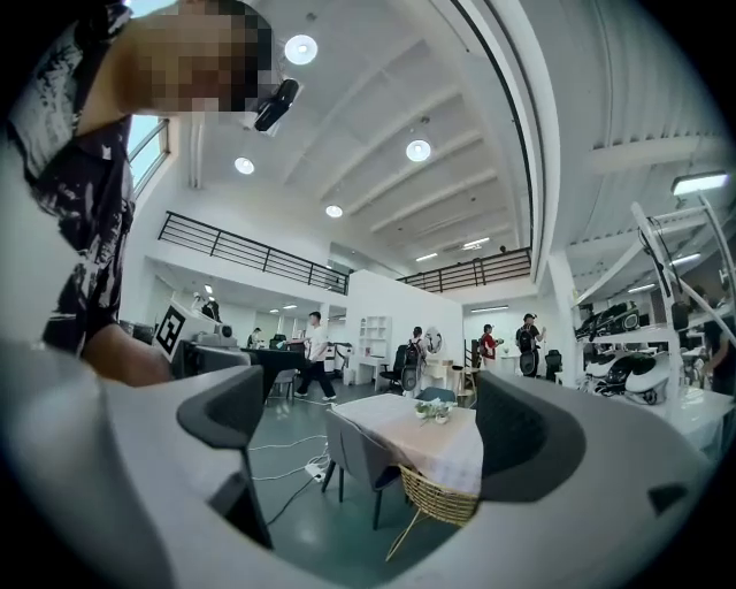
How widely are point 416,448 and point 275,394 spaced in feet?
11.106

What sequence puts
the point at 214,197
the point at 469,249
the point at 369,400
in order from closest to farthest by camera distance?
the point at 369,400 < the point at 214,197 < the point at 469,249

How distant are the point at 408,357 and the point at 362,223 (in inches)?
228.41

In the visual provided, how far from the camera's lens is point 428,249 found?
25.470 ft

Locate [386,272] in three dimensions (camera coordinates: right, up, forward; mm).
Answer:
(1031, 894, 8309)

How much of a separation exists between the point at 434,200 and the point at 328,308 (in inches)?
207.12

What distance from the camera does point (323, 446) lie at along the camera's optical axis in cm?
152.6

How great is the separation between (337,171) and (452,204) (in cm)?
409.0

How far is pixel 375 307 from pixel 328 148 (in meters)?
4.942

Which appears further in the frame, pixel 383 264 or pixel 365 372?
pixel 383 264

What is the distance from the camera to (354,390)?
386.3 centimetres

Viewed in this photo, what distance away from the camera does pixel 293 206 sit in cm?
552.0

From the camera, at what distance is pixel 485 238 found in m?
6.114

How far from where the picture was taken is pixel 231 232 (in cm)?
415.7

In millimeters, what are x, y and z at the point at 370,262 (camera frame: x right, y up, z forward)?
(240, 1271, 7886)

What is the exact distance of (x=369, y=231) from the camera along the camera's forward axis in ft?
24.777

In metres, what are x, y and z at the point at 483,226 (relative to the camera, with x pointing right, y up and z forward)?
(4.703, 2.573, 5.922)

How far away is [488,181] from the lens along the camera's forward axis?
4.274 metres

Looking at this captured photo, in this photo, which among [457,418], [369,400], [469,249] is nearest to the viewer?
[457,418]

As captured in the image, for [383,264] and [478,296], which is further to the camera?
[383,264]

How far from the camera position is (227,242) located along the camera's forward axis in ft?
13.318

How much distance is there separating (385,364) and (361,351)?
2.983ft

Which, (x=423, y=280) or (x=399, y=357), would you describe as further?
(x=423, y=280)
